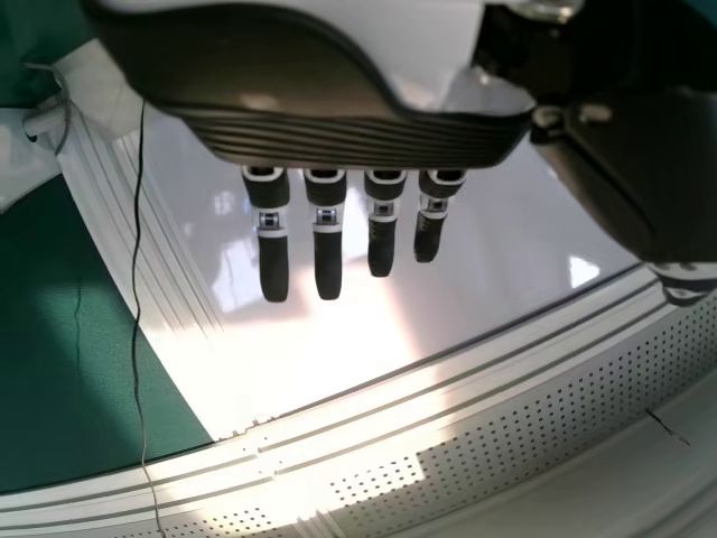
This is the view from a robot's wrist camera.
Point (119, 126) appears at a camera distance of 44.9 cm.
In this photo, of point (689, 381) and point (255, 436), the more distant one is point (689, 381).
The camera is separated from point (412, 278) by 57.0 cm.
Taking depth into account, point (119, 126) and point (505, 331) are 58.2 cm apart.
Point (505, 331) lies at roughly 61.8 cm from the camera.
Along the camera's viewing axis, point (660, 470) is 62.5 cm out.
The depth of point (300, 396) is 60.5 cm.
